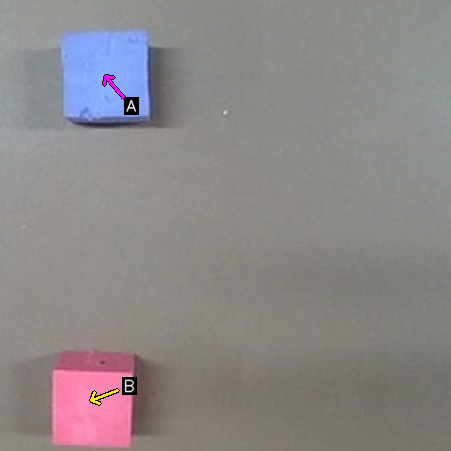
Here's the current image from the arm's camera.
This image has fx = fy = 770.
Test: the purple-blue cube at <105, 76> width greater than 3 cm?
yes

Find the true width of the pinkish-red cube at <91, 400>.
The pinkish-red cube at <91, 400> measures 6.1 cm across.

